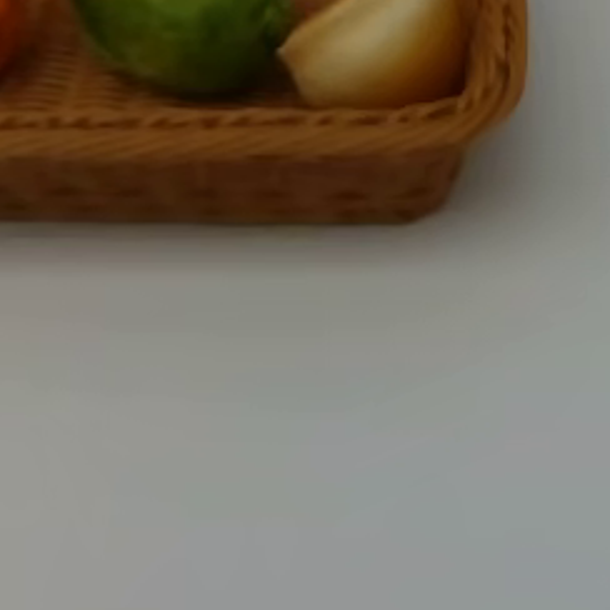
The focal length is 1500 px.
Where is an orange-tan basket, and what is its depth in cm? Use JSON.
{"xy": [63, 141], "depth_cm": 48.3}
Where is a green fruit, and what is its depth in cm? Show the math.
Pixel: (181, 1)
Edges: (73, 3), (288, 3)
Size in pixels = 288 - 73 = 215 px
Actual size ≈ 7.8 cm
Depth = focal length * actual size / size in pixels = 1500 * 7.8 / 215 = 54.4 cm
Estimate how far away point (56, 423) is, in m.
0.485
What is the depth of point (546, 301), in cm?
52.4
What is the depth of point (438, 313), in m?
0.520
